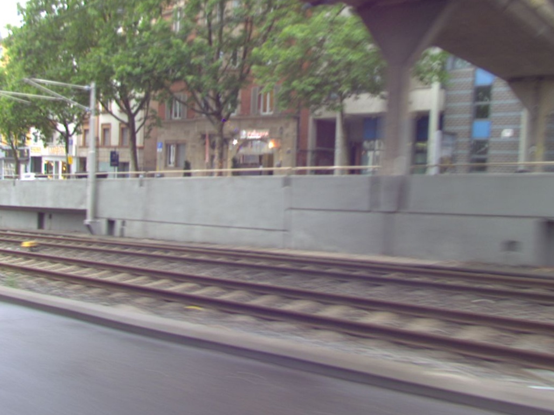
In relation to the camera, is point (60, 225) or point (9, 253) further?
point (60, 225)

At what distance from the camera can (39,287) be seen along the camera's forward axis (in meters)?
10.4

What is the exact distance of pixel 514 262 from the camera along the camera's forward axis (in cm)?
1149

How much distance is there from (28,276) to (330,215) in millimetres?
7590

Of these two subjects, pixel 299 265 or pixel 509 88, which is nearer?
pixel 299 265

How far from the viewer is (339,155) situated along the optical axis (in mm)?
33319

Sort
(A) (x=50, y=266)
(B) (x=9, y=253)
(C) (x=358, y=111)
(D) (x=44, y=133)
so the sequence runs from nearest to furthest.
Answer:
(A) (x=50, y=266) → (B) (x=9, y=253) → (C) (x=358, y=111) → (D) (x=44, y=133)

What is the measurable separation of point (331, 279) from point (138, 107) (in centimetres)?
3420

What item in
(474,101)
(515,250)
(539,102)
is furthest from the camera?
(474,101)

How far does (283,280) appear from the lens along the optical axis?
35.4 feet

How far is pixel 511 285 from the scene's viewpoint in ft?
32.0

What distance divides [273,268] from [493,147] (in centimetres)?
1989

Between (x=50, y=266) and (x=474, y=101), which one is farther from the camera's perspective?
(x=474, y=101)

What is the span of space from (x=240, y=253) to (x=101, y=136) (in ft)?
135

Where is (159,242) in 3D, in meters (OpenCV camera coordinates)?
(-4.04, 1.17, 18.20)

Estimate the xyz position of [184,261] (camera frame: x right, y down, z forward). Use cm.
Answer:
(-253, 143, 1444)

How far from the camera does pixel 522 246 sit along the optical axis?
1143 centimetres

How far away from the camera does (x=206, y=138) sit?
40.5 metres

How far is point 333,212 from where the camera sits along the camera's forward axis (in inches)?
547

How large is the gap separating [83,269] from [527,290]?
9262mm

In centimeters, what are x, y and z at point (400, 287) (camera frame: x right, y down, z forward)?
(208, 132, 935)

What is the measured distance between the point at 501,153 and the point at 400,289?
2163 cm

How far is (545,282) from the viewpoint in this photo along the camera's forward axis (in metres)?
9.48
